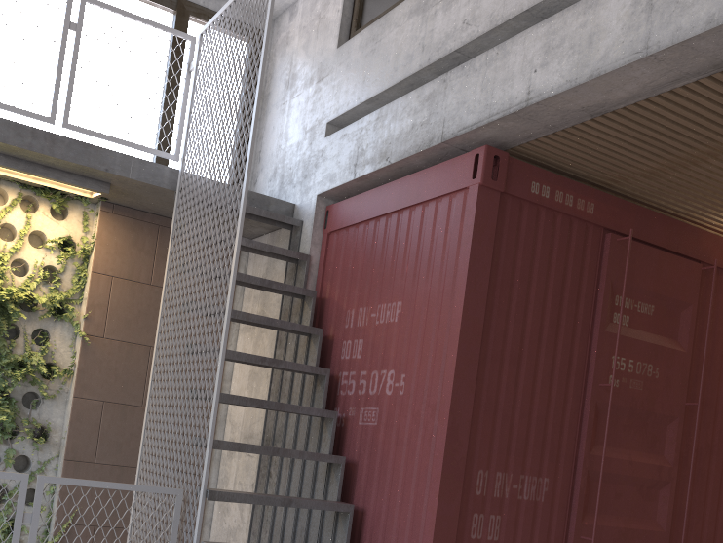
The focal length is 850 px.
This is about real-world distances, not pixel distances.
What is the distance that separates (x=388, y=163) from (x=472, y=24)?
991mm

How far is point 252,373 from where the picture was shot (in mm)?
7011

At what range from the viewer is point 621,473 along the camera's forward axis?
17.6 feet

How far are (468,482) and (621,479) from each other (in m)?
1.22

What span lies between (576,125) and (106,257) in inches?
154

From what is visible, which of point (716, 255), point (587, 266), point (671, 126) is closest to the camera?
point (671, 126)

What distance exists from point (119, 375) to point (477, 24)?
3.81 metres

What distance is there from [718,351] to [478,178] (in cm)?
235

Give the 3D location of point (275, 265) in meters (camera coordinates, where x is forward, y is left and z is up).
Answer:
(7.07, 0.70, 0.04)

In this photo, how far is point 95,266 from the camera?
6.90m

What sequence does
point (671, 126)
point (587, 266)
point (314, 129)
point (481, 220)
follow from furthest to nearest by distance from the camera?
point (314, 129)
point (587, 266)
point (481, 220)
point (671, 126)

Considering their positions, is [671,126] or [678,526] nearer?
[671,126]

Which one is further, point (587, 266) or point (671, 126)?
point (587, 266)

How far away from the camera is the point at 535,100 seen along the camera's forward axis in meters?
4.60

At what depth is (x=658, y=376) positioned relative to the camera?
5632 mm

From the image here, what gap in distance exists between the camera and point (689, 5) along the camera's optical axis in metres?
3.84

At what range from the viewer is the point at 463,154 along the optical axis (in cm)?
524

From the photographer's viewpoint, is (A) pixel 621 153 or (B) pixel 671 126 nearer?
(B) pixel 671 126

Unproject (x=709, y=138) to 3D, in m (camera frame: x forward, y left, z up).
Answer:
(4.77, -1.86, 0.69)

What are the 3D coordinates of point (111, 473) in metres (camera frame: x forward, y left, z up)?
(6.73, 2.02, -1.61)

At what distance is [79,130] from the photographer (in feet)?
20.2

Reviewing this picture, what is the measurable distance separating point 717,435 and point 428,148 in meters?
2.88

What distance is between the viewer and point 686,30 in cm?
382
